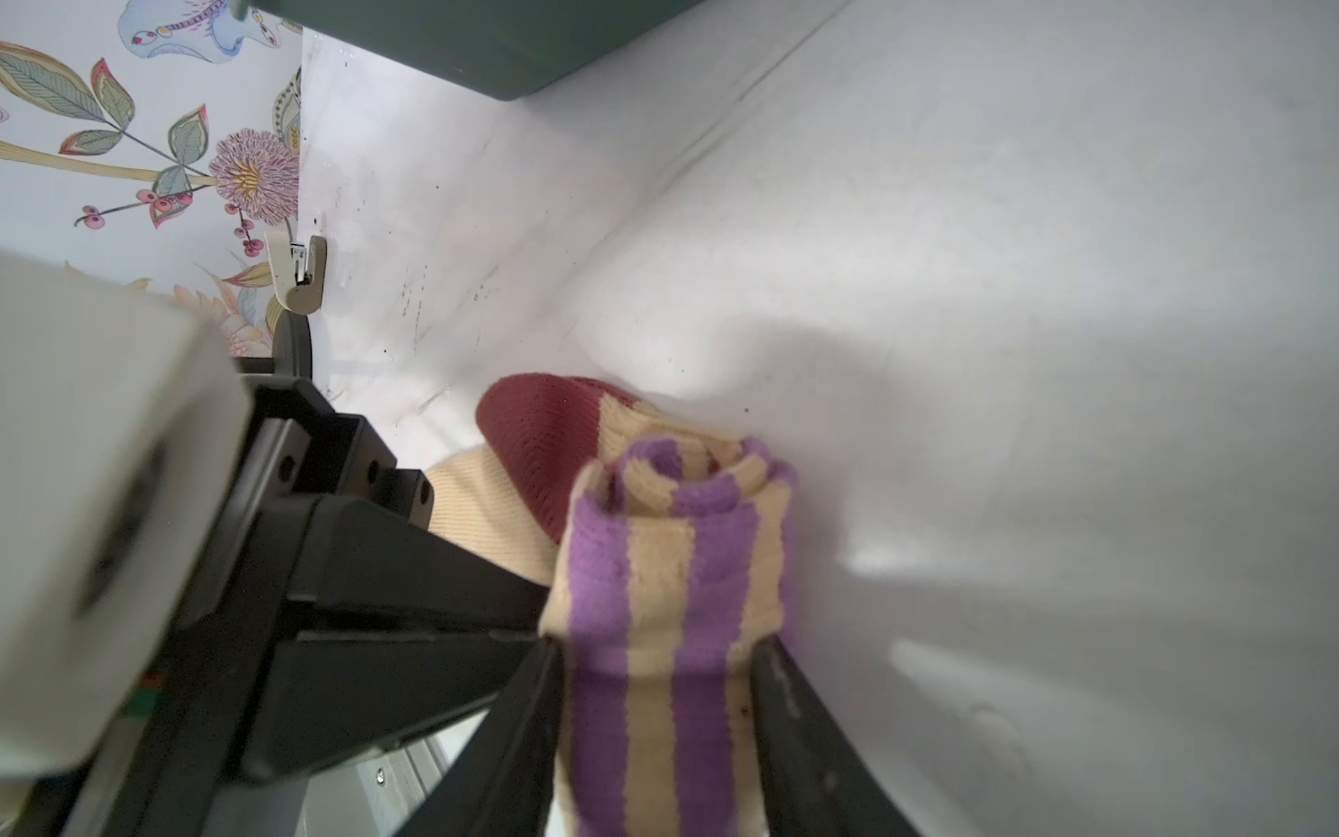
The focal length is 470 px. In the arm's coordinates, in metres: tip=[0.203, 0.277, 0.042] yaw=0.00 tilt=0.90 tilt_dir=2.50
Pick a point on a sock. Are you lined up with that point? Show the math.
Sock: pixel (667, 597)
Spot straight below the gripper: (649, 665)
Error right in the picture ~ 0.012 m
Error up in the picture ~ 0.018 m
Picture right, in the arm's axes = (cos(yaw), sin(yaw)) = (cos(0.00), sin(0.00)) = (1.000, 0.000)
Picture up, in the arm's axes = (-sin(yaw), cos(yaw)) = (0.000, 1.000)
Move = error right * picture right + error up * picture up = 0.012 * (1.000, 0.000) + 0.018 * (0.000, 1.000) = (0.012, 0.018) m
Target = tip + move = (0.203, 0.277) + (0.012, 0.018) = (0.215, 0.295) m
Distance to move = sqrt(0.012**2 + 0.018**2) = 0.022 m
Lined up (within 0.02 m)? 0.022 >= 0.02, so no
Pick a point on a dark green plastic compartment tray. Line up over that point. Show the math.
Dark green plastic compartment tray: pixel (504, 47)
Spot straight below the gripper: (649, 665)
Error right in the picture ~ -0.061 m
Error up in the picture ~ 0.149 m
Picture right, in the arm's axes = (cos(yaw), sin(yaw)) = (cos(0.00), sin(0.00)) = (1.000, 0.000)
Picture up, in the arm's axes = (-sin(yaw), cos(yaw)) = (0.000, 1.000)
Move = error right * picture right + error up * picture up = -0.061 * (1.000, 0.000) + 0.149 * (0.000, 1.000) = (-0.061, 0.149) m
Target = tip + move = (0.203, 0.277) + (-0.061, 0.149) = (0.142, 0.426) m
Distance to move = sqrt((-0.061)**2 + 0.149**2) = 0.161 m
Already lined up (within 0.02 m)? 0.161 >= 0.02, so no
